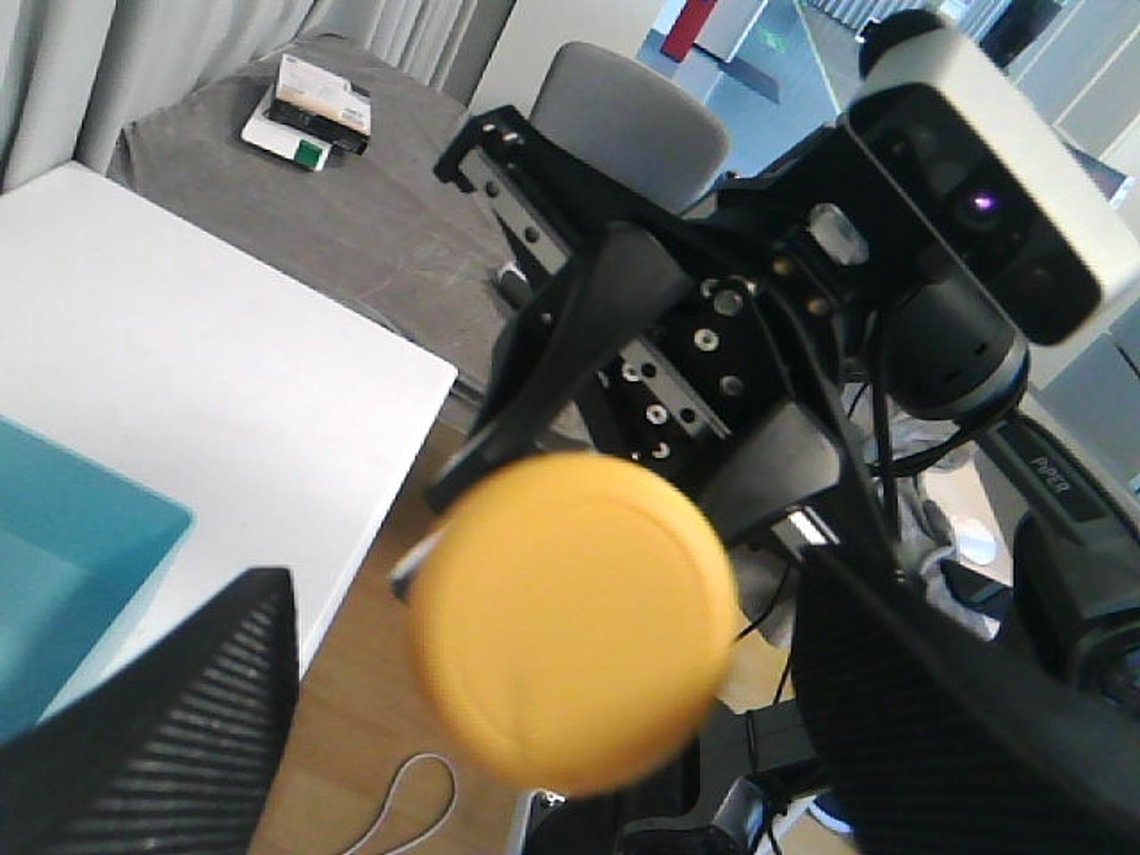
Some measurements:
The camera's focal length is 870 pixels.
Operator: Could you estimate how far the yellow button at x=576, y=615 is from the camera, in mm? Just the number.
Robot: 94
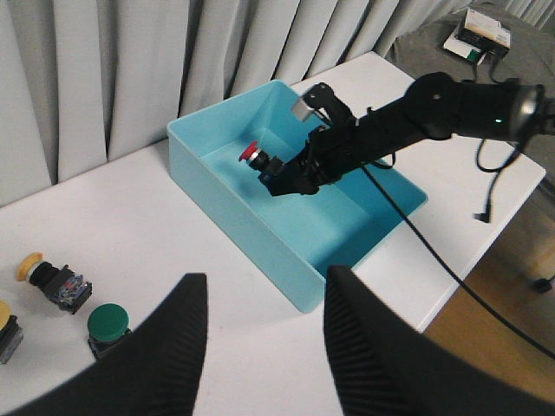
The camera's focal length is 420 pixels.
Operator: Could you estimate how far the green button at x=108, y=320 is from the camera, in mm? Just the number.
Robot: 428
